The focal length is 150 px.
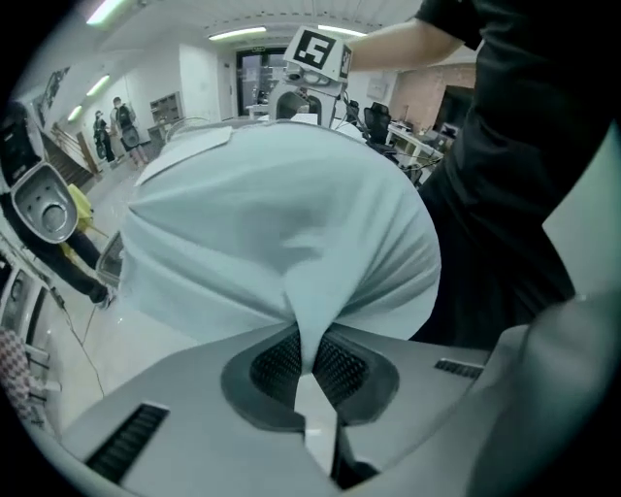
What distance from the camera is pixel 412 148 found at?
2.310m

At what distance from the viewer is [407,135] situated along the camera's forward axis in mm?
1847

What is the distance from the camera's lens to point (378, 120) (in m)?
1.893

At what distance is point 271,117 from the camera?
0.219 metres

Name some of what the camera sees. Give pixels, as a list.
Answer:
- blue cloth [291, 291]

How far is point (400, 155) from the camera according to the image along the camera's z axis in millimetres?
2664

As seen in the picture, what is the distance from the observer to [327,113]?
0.199 m

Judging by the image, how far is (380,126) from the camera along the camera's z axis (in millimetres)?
1945

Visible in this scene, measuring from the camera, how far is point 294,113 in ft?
0.774
